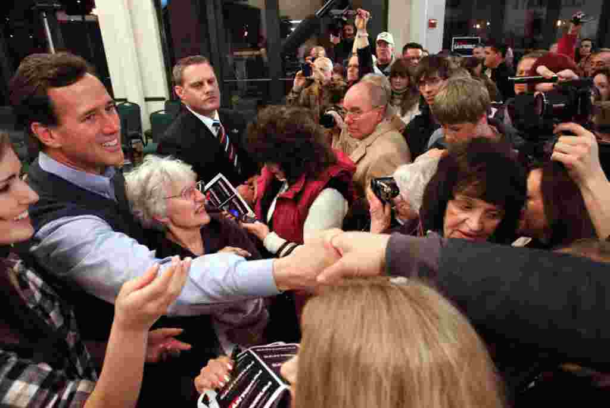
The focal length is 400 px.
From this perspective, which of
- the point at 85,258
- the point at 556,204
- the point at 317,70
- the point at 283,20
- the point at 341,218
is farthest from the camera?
the point at 283,20

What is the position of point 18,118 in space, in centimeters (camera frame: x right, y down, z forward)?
(-90, -27, 125)

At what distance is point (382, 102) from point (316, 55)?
3.62 metres

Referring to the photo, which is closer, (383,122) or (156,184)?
(156,184)

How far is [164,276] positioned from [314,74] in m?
3.29

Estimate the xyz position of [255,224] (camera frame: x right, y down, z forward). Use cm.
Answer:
(-23, 9, 186)

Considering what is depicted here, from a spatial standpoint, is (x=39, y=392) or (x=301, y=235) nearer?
(x=39, y=392)

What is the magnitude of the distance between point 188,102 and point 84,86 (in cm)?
144

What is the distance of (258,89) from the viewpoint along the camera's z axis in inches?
310

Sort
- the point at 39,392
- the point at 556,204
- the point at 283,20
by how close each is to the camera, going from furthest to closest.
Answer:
the point at 283,20
the point at 556,204
the point at 39,392

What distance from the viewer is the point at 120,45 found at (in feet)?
21.9

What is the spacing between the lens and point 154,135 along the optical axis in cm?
645

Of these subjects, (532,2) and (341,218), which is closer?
(341,218)

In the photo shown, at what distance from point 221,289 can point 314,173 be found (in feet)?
2.83

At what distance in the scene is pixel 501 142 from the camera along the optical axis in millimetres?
1367

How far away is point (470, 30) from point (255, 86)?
4.37 metres

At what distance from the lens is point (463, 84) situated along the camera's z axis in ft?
6.05

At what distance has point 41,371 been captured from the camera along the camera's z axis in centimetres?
80

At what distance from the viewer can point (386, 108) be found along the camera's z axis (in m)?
2.45

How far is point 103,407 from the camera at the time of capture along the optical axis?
2.84 feet

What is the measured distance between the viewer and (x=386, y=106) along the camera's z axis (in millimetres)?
2439

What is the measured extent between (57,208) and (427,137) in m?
2.12

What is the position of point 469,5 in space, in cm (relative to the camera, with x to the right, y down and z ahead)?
(315, -380, 762)
